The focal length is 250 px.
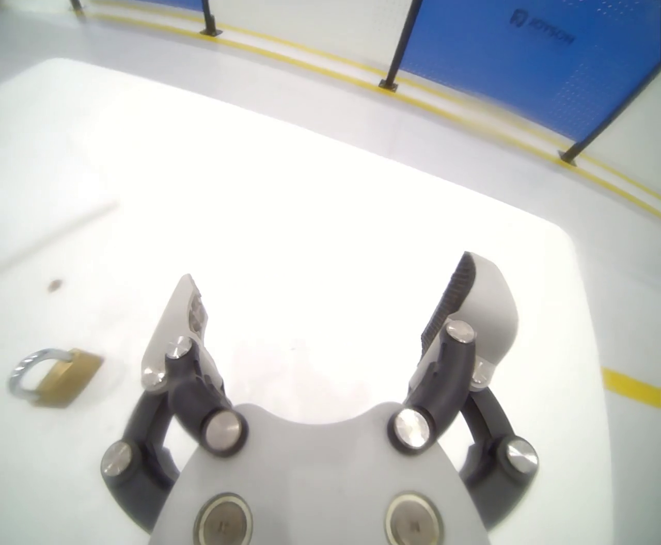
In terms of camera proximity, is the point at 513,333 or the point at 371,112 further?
the point at 371,112

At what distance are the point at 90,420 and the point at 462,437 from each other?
303 millimetres

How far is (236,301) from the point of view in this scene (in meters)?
0.242

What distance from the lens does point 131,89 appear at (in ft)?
1.268

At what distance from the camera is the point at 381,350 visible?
237mm

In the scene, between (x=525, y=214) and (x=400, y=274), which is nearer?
(x=400, y=274)

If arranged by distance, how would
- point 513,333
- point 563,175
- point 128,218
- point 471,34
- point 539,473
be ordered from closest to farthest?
point 513,333
point 539,473
point 128,218
point 471,34
point 563,175

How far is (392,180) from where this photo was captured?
36.4 centimetres

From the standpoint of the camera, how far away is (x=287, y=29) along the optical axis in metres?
1.767

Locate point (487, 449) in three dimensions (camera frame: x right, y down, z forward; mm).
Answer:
(50, 57, 70)

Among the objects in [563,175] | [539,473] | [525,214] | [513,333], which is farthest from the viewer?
[563,175]

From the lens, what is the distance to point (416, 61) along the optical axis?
166.5cm

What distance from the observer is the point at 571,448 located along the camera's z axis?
0.210 metres

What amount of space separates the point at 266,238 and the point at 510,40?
2127 mm

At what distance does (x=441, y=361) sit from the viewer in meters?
0.074

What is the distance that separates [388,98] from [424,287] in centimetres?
197.2

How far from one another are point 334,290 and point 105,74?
1.789 feet

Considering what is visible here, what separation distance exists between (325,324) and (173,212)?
213 mm

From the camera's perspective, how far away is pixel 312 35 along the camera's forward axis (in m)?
1.750

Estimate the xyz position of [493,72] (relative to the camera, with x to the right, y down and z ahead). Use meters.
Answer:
(1.153, -1.271, 1.560)

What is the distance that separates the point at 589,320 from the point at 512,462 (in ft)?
1.201

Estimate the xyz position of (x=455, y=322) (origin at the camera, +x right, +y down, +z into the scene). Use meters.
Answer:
(0.044, 0.020, 0.081)
